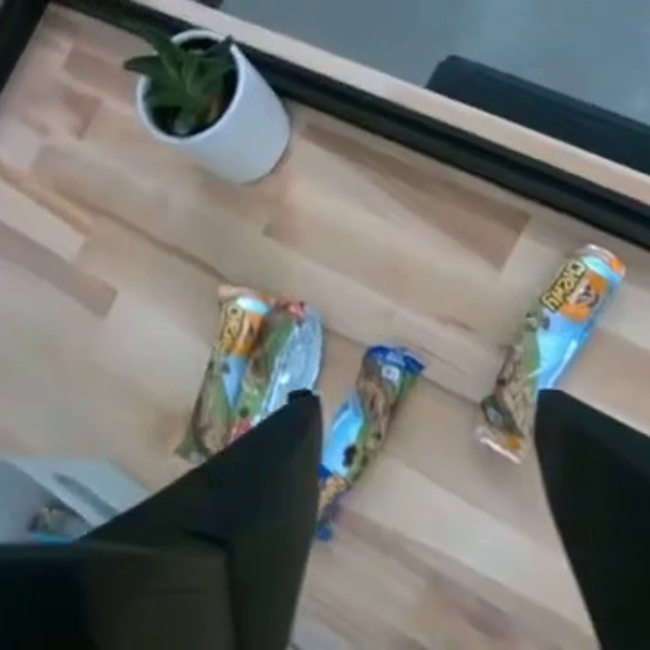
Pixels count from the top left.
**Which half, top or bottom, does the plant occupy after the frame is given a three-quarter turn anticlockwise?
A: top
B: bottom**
A

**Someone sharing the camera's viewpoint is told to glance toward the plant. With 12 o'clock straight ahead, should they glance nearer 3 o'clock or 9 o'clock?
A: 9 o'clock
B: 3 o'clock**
A

